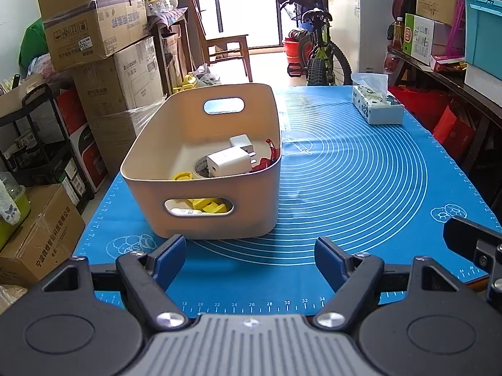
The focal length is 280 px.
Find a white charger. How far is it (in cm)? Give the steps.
Position in the image: (232, 161)
Opposite edges: (207, 166), (250, 157)
Size in the image = √((250 - 207)² + (166 - 157)²) = 44 px
Physical size ≈ 6.3 cm
Distance from the camera = focal length × physical size / size in the image = 280 × 6.3 / 44 = 40.1 cm
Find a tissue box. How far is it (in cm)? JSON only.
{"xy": [368, 101], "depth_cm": 57.4}
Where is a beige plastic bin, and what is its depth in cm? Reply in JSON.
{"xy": [181, 133], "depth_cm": 54.6}
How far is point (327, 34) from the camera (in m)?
1.383
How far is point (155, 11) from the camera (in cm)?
117.9
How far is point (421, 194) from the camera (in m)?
0.390
